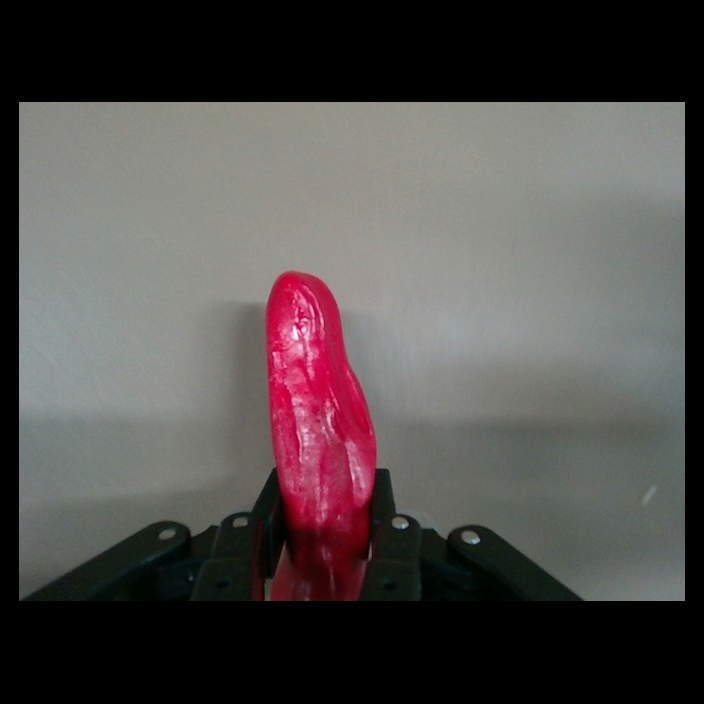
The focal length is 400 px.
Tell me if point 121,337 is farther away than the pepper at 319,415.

yes

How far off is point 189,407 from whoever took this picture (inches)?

7.2

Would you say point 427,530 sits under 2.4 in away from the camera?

no

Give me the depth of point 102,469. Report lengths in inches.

6.6

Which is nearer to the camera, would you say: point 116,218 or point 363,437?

point 363,437

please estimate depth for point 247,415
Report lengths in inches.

7.4

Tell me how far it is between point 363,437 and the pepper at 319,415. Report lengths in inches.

0.7

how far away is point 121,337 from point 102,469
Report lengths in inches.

2.2

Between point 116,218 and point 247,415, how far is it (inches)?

4.2

